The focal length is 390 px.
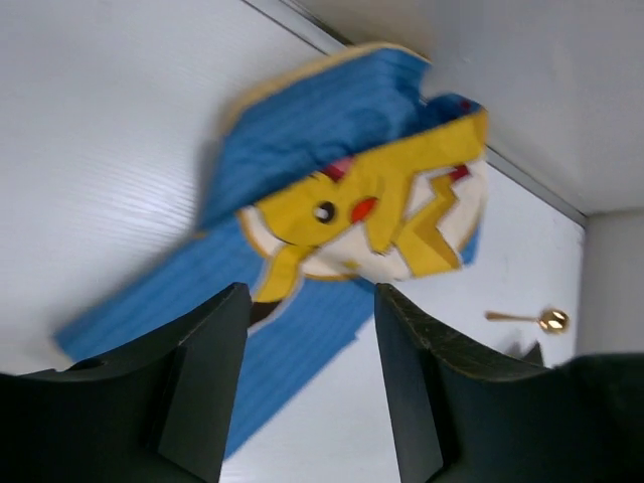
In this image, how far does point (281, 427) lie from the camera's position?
33.6 cm

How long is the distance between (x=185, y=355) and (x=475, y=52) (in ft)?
1.398

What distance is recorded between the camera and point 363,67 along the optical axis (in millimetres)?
336

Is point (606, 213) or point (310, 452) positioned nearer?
point (310, 452)

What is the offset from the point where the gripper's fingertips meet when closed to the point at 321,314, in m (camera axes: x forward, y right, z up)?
(0.203, 0.003, -0.044)

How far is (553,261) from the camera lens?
0.656 m

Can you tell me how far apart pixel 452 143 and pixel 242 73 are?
0.614 ft

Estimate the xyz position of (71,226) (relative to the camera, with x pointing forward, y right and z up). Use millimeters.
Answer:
(249, -161, 13)

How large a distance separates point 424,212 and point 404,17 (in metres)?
0.187

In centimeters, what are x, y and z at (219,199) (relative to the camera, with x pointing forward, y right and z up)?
(29.3, -7.8, 3.5)

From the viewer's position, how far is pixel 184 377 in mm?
82

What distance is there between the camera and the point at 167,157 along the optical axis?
285 mm

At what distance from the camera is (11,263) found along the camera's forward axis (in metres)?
0.230

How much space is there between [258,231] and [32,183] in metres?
0.142

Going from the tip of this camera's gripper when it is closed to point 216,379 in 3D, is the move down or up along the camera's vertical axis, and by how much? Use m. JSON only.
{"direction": "down", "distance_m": 0.019}

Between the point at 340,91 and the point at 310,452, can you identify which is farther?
the point at 310,452

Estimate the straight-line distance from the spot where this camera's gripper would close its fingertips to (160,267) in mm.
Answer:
160

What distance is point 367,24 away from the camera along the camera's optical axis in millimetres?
382

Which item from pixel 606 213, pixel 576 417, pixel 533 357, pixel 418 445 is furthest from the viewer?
pixel 606 213

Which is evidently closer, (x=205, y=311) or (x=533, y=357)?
(x=205, y=311)

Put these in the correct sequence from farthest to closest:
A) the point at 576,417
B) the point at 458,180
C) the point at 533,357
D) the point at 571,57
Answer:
the point at 533,357, the point at 571,57, the point at 458,180, the point at 576,417

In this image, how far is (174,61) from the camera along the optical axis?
288 mm

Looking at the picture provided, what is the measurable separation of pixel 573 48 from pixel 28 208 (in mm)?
468

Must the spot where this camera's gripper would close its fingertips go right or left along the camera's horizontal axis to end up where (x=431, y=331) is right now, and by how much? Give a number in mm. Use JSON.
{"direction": "right", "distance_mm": 31}

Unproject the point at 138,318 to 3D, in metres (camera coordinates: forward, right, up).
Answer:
(0.263, -0.125, -0.048)

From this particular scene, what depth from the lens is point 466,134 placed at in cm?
34.1

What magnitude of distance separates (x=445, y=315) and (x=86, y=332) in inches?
14.71
